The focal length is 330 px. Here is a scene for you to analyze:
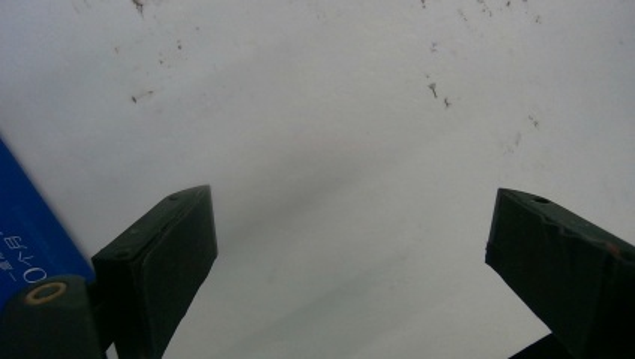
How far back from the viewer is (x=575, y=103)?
0.573ft

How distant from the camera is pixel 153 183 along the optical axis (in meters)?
0.15

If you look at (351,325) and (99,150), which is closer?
(99,150)

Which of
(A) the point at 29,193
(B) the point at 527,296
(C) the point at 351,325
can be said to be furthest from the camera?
(C) the point at 351,325

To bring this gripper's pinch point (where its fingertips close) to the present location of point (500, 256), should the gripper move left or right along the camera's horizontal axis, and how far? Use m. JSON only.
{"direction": "right", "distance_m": 0.039}

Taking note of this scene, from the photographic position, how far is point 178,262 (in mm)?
76

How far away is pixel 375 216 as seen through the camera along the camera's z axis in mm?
167

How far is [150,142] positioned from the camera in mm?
149

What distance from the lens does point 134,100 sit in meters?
0.15

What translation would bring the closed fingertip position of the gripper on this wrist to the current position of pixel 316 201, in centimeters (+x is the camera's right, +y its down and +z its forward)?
(-1.0, 0.3, 4.9)

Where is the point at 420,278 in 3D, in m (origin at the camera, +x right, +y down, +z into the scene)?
(0.055, 0.054, 0.175)

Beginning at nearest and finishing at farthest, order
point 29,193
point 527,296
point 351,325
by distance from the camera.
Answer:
point 527,296 < point 29,193 < point 351,325

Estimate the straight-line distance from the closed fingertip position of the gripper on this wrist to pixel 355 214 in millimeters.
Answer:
54

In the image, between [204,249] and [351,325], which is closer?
[204,249]

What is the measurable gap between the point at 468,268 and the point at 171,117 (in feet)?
0.56

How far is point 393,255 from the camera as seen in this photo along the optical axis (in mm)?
171

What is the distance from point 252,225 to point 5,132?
11.4cm

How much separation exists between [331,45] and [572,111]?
136mm

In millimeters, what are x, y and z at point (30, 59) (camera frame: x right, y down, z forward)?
(-123, -52, 139)

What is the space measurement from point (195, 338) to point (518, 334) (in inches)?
7.13

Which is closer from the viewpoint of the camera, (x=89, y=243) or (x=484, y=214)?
(x=89, y=243)

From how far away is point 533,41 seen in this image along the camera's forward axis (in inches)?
6.59

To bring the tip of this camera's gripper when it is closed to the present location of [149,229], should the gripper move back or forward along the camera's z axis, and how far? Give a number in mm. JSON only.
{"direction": "back", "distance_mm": 43}

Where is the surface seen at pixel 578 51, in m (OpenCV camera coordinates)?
(0.139, -0.068, 0.171)

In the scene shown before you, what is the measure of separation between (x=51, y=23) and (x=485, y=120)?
0.21 meters

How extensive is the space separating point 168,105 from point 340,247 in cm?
10.7

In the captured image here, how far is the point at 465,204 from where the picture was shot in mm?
173
